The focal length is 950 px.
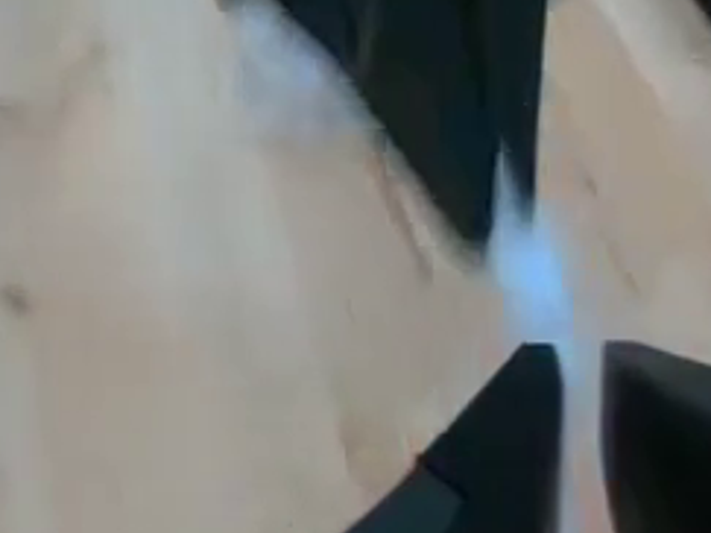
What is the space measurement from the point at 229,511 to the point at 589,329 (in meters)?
0.14

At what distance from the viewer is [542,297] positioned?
34.2cm

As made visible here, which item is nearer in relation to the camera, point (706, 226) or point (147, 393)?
point (147, 393)

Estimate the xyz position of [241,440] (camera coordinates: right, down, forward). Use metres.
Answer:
(-0.034, 0.054, 0.307)

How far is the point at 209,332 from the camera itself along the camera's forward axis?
0.33 meters

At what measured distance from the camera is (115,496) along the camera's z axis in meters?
0.30

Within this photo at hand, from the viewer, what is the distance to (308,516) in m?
0.29

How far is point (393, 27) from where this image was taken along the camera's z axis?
140mm

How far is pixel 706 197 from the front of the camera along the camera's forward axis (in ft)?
1.23

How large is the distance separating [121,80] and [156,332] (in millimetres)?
126

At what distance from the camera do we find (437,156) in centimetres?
13.8

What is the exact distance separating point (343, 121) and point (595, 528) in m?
0.19

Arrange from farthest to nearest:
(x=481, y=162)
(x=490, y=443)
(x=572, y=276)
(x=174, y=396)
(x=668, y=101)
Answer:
1. (x=668, y=101)
2. (x=572, y=276)
3. (x=174, y=396)
4. (x=481, y=162)
5. (x=490, y=443)

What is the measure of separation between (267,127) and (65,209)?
0.272 ft

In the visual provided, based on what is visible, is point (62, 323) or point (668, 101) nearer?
point (62, 323)

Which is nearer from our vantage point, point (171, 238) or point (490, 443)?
point (490, 443)

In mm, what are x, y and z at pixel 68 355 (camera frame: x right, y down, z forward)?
(-92, 29, 325)

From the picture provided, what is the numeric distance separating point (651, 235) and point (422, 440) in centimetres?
12.7

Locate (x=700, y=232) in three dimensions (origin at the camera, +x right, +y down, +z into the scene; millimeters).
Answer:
(138, -13, 363)

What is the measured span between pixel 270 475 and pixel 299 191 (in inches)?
4.57

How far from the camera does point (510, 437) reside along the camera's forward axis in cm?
7.9

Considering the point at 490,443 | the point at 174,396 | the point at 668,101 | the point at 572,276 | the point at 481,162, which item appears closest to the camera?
the point at 490,443

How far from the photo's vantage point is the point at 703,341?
33.1cm
